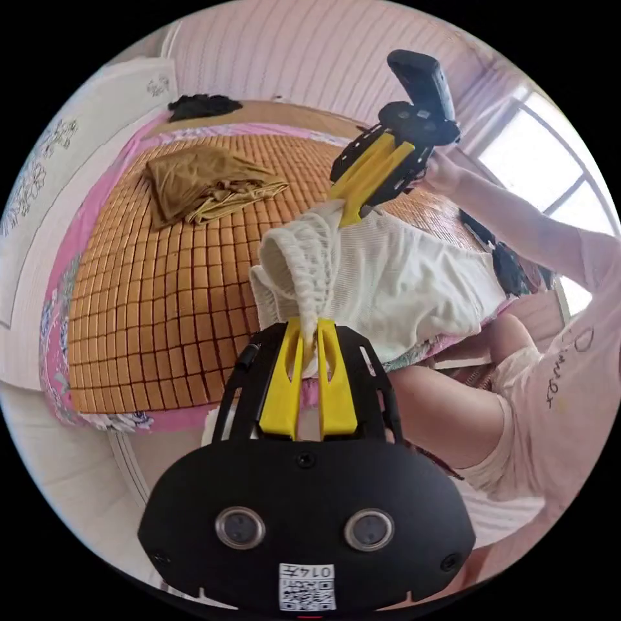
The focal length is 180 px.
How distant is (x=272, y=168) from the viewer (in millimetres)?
391

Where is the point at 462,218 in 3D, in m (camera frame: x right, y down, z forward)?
(0.829, -0.551, 0.717)

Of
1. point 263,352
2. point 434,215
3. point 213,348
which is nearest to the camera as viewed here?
point 263,352

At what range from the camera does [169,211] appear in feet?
0.852

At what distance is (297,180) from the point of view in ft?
1.313

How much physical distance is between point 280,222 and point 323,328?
1.021 feet

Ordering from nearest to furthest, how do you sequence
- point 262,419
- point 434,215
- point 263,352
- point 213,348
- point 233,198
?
point 262,419
point 263,352
point 213,348
point 233,198
point 434,215

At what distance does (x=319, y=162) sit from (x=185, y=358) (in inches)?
25.95

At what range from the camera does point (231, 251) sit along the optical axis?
0.945 feet

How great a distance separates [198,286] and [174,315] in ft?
0.195

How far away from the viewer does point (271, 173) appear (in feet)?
1.192

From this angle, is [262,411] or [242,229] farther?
[242,229]

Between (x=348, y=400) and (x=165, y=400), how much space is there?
269 mm

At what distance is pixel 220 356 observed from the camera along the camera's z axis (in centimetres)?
23.6

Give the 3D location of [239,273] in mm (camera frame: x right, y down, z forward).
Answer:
(-124, -71, 280)

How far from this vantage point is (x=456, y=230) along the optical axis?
655 millimetres

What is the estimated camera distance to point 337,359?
0.087m

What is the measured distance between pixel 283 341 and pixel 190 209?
1.201 ft

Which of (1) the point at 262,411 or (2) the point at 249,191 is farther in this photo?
(2) the point at 249,191

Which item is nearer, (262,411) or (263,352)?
(262,411)

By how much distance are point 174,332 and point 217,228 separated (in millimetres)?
205

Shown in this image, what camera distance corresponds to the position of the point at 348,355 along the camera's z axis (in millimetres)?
90

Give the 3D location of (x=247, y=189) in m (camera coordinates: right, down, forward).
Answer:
(-0.144, -0.274, 0.320)
